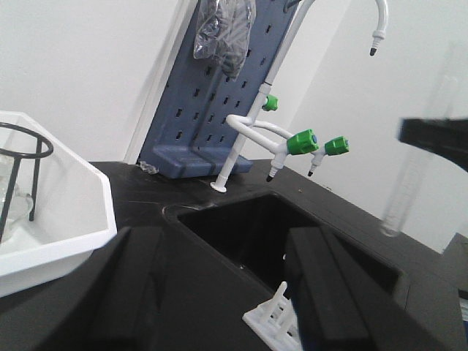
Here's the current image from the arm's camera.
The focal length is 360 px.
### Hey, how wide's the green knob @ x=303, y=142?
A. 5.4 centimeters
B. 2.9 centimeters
A. 5.4 centimeters

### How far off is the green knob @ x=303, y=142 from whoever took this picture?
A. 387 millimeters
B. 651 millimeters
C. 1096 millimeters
B. 651 millimeters

